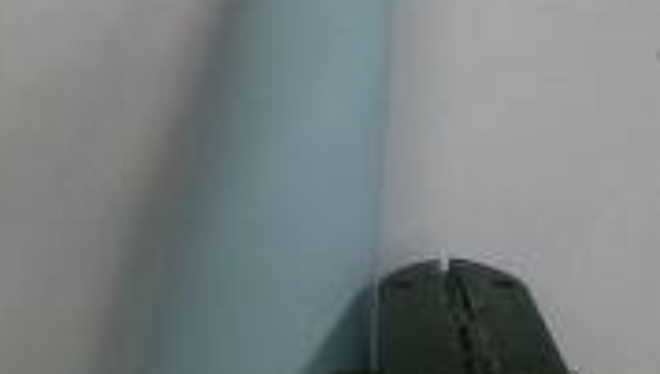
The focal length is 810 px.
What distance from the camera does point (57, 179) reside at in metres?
0.130

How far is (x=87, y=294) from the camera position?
0.407 ft

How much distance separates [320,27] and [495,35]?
33 millimetres

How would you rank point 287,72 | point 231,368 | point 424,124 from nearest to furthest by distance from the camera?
point 231,368 < point 287,72 < point 424,124

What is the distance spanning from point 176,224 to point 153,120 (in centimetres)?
1.8

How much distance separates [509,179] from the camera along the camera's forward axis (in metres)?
0.131

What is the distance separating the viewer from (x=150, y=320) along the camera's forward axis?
123mm

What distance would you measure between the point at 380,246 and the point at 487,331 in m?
0.039

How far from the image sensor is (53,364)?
120 mm

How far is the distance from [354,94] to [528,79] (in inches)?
1.29

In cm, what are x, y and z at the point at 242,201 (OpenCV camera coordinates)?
(-1.0, 0.2, 9.7)

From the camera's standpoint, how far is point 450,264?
0.125 m

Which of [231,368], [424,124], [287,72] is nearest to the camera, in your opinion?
[231,368]

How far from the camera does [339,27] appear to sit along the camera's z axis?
126 mm

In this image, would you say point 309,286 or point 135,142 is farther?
point 135,142

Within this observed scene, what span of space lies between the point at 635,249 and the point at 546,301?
0.057 feet

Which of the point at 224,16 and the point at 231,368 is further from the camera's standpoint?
the point at 224,16

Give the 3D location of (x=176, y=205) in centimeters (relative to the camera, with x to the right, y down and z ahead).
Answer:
(-2.4, 0.3, 12.9)

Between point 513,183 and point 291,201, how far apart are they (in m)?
0.049

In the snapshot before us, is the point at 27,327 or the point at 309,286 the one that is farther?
the point at 27,327

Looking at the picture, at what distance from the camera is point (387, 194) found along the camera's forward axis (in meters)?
0.130

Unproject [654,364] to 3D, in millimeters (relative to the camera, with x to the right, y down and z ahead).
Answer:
(51, 28, 121)

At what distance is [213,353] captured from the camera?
88 mm
